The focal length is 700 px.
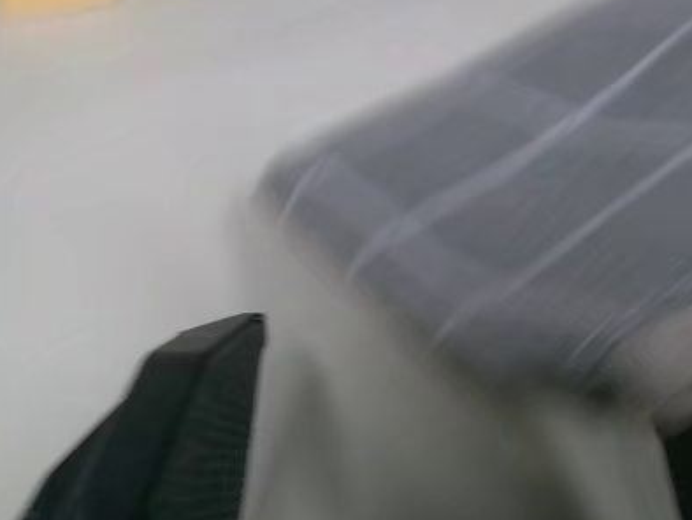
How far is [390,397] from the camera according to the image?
0.393 feet

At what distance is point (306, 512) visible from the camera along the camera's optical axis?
10.7 centimetres

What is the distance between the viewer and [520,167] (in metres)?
0.15

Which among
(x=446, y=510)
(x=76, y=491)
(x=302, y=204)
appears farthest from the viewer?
(x=302, y=204)

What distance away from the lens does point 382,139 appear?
18.1cm

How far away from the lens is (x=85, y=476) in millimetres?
66

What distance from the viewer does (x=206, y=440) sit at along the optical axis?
76 mm

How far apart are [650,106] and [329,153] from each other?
79 mm

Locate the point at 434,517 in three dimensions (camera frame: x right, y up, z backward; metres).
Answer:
(0.013, -0.039, -0.102)

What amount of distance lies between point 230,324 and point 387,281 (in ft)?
0.14

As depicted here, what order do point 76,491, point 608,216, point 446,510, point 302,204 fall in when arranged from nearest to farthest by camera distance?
point 76,491 → point 446,510 → point 608,216 → point 302,204

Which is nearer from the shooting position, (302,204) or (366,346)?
(366,346)

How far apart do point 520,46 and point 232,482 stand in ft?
0.54

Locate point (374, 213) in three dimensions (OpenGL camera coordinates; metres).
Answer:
(0.007, 0.010, -0.155)

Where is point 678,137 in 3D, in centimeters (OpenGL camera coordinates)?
(7.2, 2.6, -14.6)

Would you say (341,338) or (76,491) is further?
(341,338)

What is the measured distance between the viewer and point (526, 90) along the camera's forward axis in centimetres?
18.4

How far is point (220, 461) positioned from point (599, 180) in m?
0.10

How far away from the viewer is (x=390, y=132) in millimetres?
183

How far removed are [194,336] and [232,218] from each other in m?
0.07

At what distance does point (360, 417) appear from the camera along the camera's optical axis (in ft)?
0.39

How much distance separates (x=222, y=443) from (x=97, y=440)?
17 millimetres

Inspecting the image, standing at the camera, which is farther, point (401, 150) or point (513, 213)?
point (401, 150)
